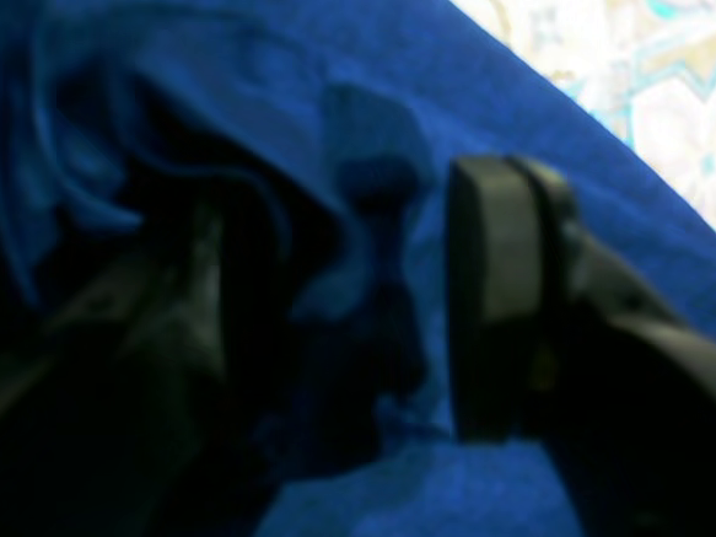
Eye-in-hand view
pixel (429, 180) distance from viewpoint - 13 centimeters
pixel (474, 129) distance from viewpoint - 15 centimeters
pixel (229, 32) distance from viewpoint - 11 centimeters
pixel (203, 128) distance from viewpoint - 10 centimeters
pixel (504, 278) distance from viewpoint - 9 centimeters
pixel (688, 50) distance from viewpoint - 18 centimeters
